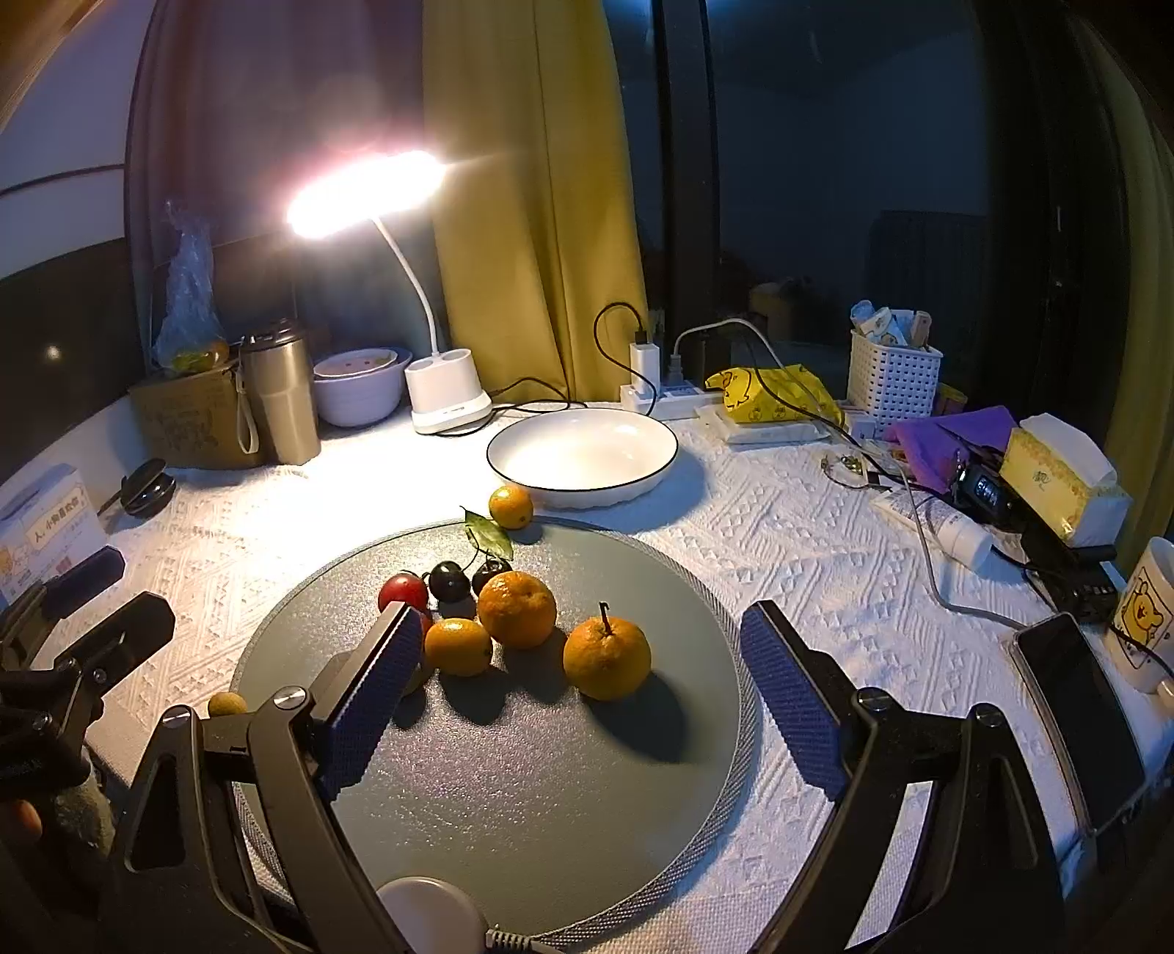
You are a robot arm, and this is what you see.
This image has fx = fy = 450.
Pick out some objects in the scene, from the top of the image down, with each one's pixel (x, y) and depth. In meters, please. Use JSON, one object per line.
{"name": "metal tumbler", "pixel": [276, 366], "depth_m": 0.397}
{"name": "white plastic basket", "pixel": [891, 384], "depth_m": 0.418}
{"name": "white shallow bowl", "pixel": [361, 387], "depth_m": 0.501}
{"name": "white desk lamp", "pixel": [445, 390], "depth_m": 0.552}
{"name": "white shallow bowl", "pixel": [572, 459], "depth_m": 0.445}
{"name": "white plastic bottle", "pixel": [963, 539], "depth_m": 0.254}
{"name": "red tomato", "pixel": [408, 588], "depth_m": 0.257}
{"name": "round gray placemat", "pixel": [565, 817], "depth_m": 0.157}

